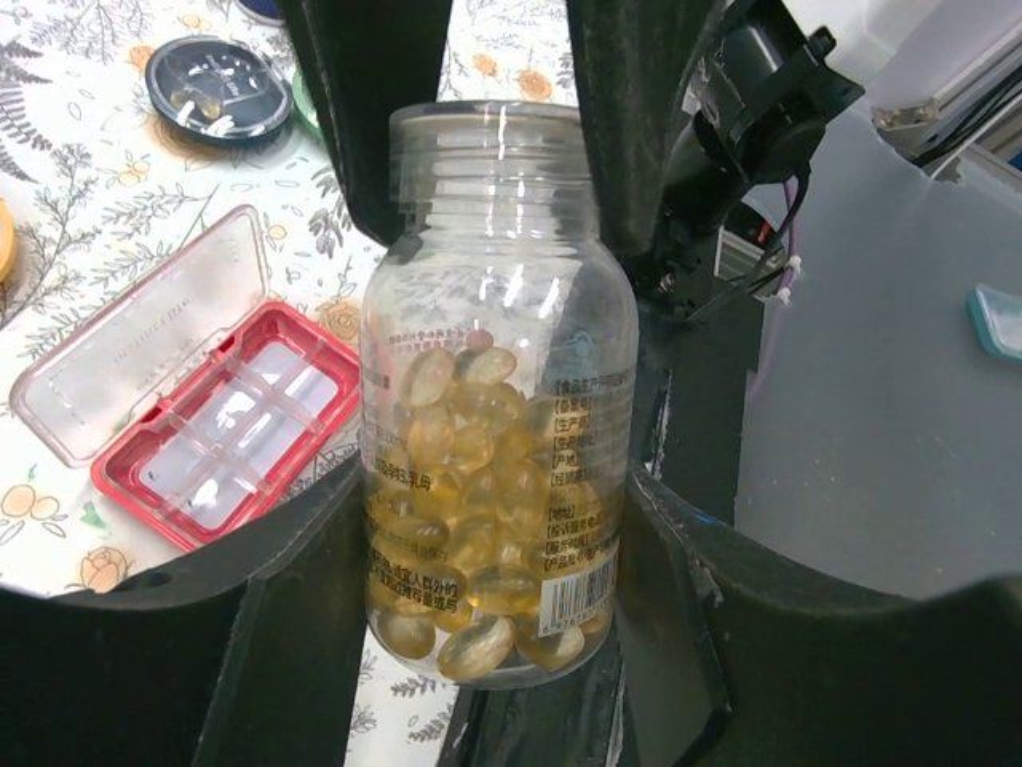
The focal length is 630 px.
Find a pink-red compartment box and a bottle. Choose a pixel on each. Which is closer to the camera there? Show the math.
Pink-red compartment box: at (200, 390), depth: about 27.6 cm
Bottle: at (502, 320), depth: about 9.6 cm
Comparison: 9.6 < 27.6
Closer to the camera: bottle
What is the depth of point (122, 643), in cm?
4.7
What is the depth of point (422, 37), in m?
0.102
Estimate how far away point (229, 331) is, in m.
0.288
